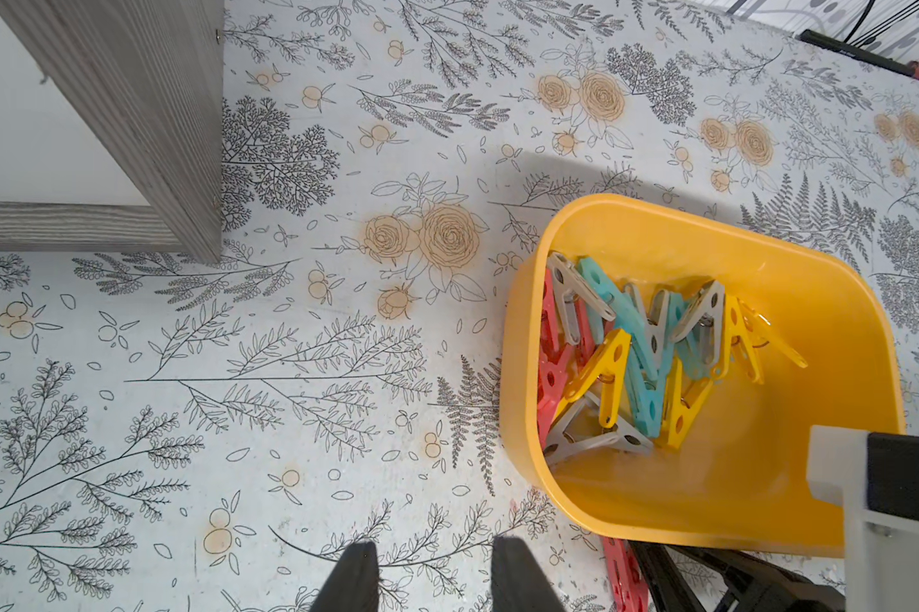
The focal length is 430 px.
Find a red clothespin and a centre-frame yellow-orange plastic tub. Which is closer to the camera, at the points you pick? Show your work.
Red clothespin: pixel (629, 586), depth ~ 24.7 cm
Centre-frame yellow-orange plastic tub: pixel (723, 492), depth ~ 28.4 cm
Depths: 24.7 < 28.4
Closer to the camera: red clothespin
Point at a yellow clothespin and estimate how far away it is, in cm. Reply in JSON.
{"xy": [603, 369], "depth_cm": 25.8}
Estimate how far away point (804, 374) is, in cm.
30.4
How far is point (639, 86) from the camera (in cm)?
34.8
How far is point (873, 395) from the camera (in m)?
0.277
